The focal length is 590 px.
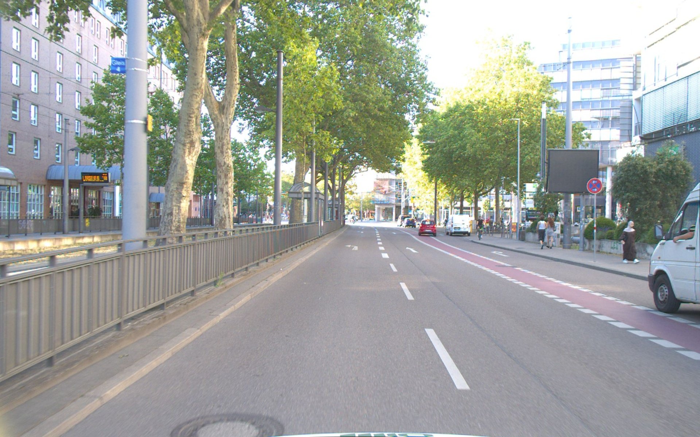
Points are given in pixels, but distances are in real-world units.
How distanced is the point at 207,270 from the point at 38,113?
50.8 meters

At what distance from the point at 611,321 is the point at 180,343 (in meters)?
6.93

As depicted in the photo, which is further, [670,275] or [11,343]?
[670,275]

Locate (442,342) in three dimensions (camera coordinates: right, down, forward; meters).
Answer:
(1.13, 1.59, 7.66)

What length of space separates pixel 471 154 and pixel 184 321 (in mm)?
54848

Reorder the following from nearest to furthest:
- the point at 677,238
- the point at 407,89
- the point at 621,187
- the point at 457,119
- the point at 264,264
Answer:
the point at 677,238, the point at 264,264, the point at 621,187, the point at 407,89, the point at 457,119

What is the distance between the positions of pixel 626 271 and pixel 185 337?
16343 mm

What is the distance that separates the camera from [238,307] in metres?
9.63

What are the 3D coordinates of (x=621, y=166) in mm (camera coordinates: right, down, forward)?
(11532, -2010, 25532)

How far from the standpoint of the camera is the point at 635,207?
83.6ft

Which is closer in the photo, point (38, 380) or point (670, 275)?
point (38, 380)

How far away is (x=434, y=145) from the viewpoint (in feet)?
216

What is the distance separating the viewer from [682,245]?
10389 mm

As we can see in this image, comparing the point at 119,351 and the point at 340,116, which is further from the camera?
the point at 340,116

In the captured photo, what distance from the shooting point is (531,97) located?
57.6 meters

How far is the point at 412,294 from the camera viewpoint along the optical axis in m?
12.5

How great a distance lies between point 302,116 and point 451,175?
4792 centimetres

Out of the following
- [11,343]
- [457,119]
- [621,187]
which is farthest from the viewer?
[457,119]

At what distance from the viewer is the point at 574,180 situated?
29.5m

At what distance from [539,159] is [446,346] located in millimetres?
54969

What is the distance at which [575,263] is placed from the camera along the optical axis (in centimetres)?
2380

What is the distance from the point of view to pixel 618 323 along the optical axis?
31.2 feet

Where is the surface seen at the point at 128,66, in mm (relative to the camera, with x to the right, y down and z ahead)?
(-3003, -1871, 7790)
